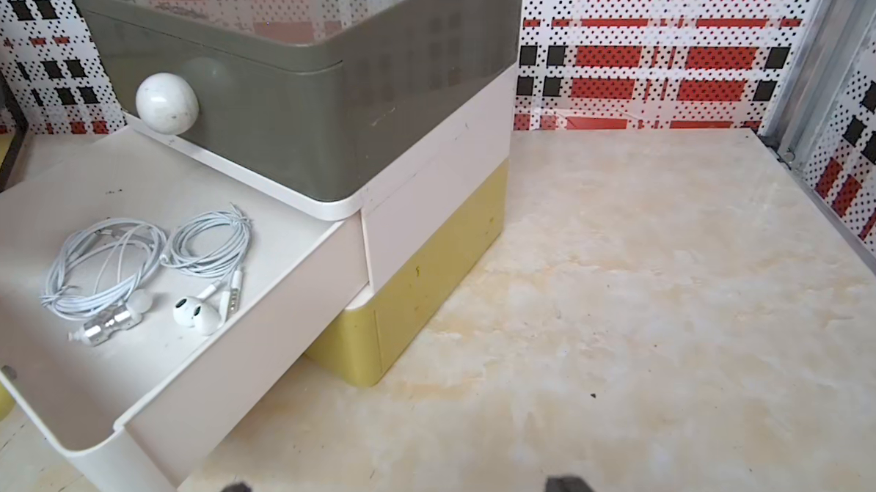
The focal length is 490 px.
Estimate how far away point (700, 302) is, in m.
0.38
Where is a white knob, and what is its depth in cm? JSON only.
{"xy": [165, 97], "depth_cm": 24.6}
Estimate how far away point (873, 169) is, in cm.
45.4
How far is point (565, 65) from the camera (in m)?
0.56
